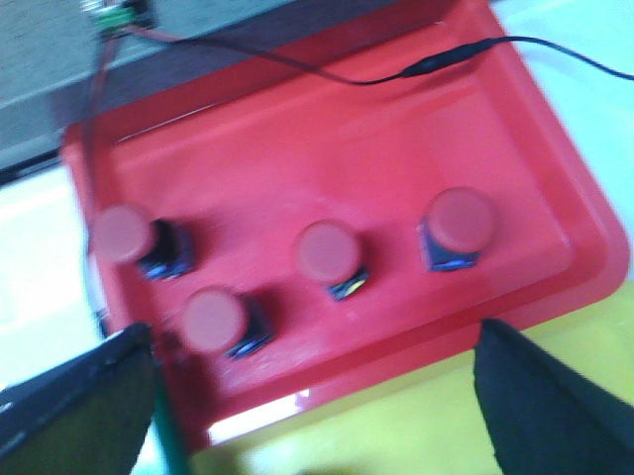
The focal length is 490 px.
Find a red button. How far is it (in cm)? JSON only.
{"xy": [461, 215], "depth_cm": 27.0}
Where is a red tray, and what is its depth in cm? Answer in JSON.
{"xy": [304, 150], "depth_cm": 37.2}
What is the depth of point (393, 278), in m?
0.341
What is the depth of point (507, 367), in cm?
9.9
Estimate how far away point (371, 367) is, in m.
0.300
